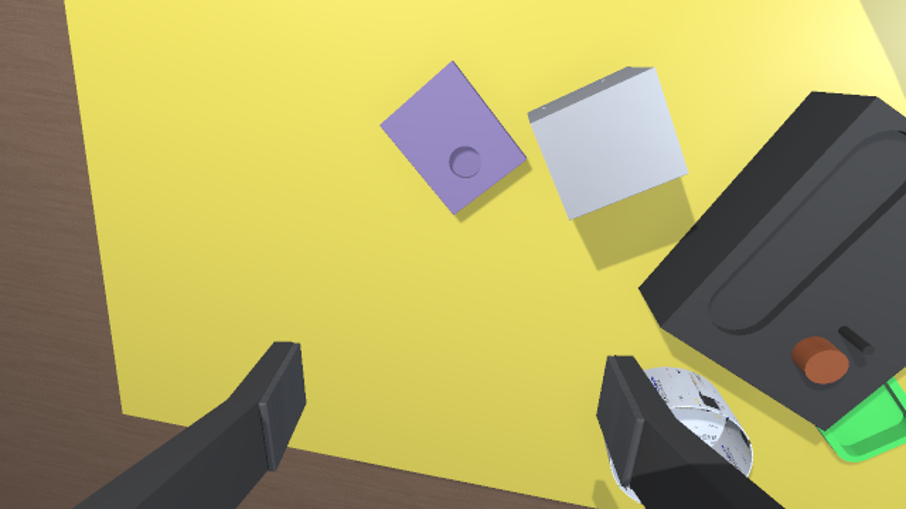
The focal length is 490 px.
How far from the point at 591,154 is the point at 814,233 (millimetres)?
184 mm.
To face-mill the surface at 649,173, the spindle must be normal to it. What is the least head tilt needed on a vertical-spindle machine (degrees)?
0 deg.
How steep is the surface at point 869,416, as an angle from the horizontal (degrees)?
0 deg.
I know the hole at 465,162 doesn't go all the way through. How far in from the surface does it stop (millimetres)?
7 mm.
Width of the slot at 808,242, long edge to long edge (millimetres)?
52 mm.
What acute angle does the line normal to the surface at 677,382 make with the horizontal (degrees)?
1 deg.
